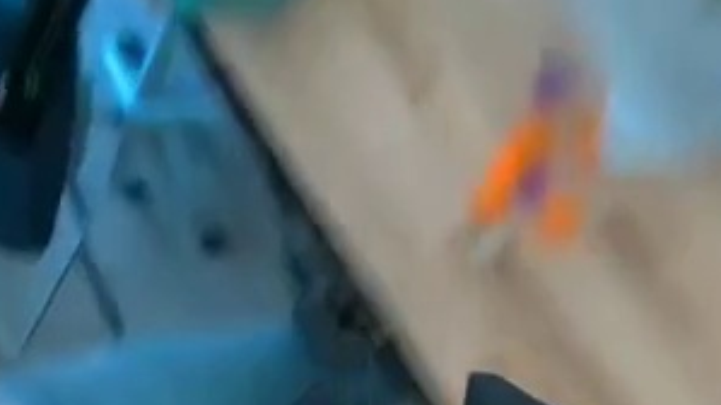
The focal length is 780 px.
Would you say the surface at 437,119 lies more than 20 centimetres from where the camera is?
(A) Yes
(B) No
(A)
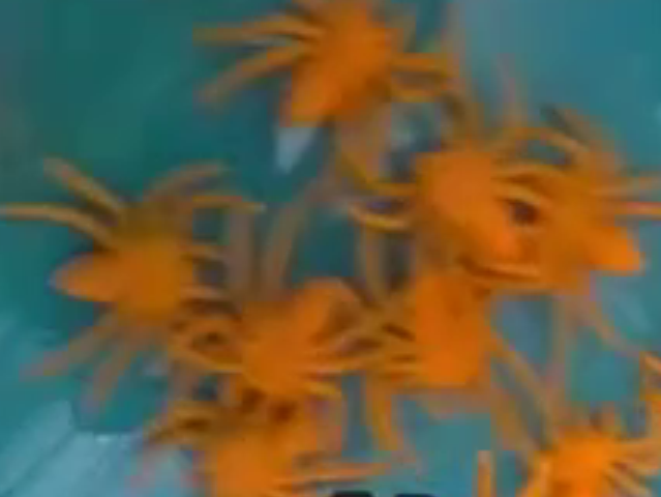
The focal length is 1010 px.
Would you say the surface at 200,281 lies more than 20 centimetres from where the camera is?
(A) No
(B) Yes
(A)
